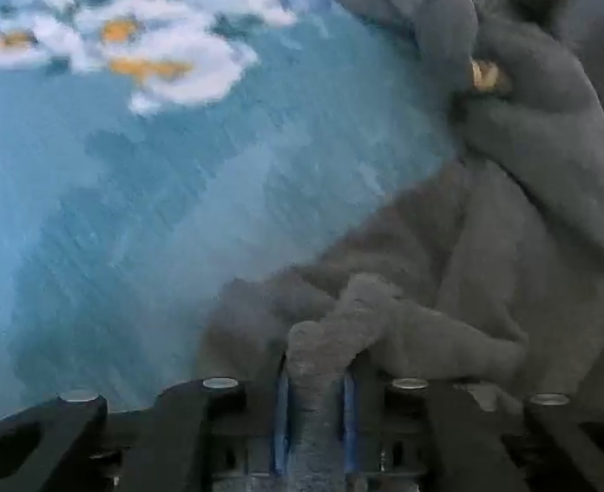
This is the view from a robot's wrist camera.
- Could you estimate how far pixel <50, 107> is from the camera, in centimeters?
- 31.7 cm.
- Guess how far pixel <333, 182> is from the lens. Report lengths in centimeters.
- 31.2 cm.
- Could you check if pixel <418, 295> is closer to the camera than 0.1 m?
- No.
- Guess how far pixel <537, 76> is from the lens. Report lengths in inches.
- 11.2 in.
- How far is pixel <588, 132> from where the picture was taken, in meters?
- 0.265 m.
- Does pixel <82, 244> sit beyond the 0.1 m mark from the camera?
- Yes.
